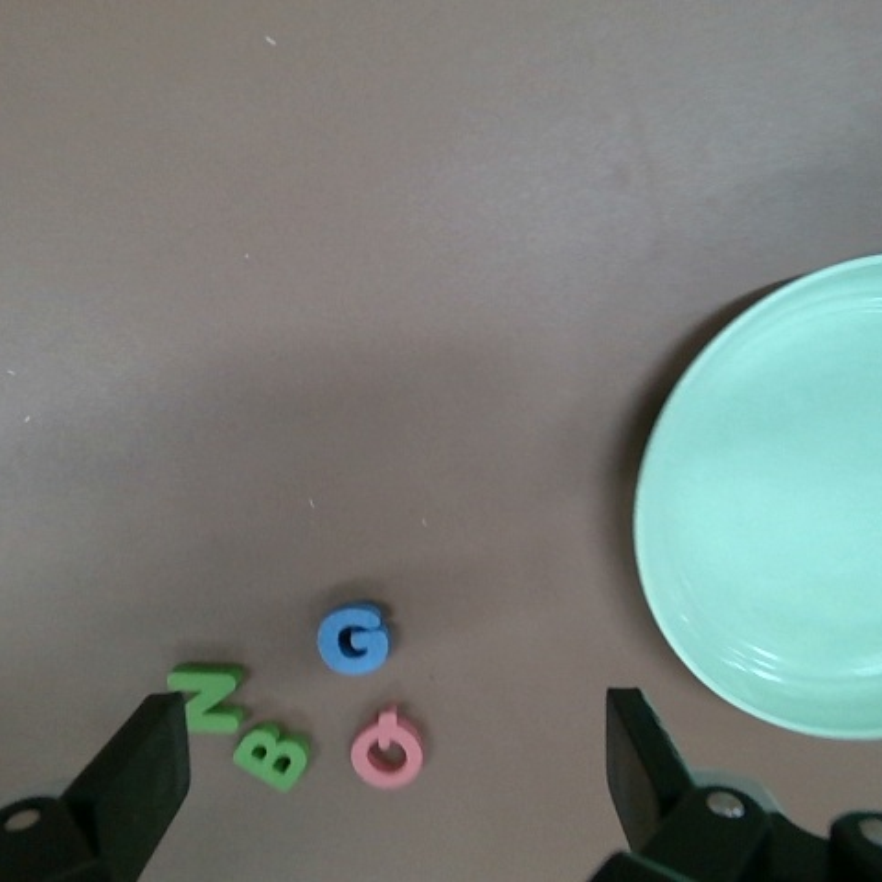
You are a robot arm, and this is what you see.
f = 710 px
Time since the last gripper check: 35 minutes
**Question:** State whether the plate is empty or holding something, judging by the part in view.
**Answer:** Empty in the visible part

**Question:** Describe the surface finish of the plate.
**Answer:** The plate has a smooth, glossy finish that reflects light.

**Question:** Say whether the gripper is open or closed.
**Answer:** The gripper is open.

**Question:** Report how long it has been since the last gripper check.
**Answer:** It has been 35 minutes since the last gripper check.

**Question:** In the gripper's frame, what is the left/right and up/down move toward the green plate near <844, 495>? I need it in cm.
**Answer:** right by 18.3 / up by 2.2

